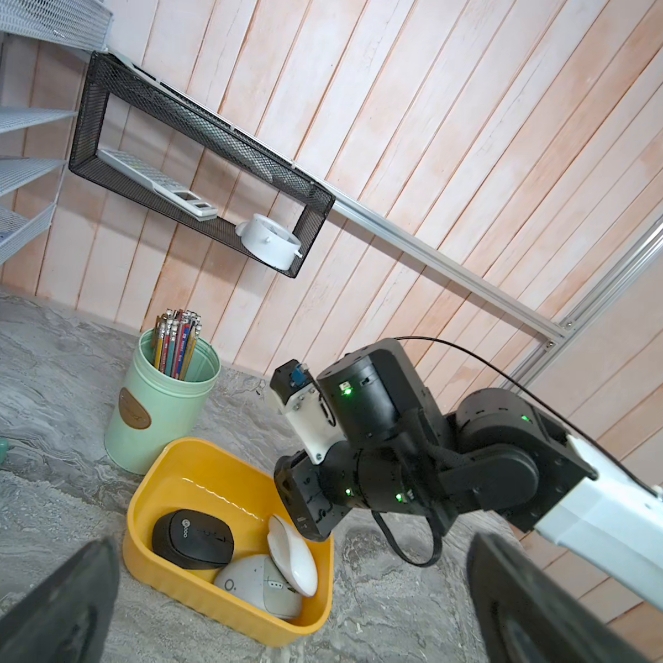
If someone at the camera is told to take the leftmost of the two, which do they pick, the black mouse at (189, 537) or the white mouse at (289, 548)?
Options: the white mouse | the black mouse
the black mouse
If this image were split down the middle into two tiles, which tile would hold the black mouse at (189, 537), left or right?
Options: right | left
left
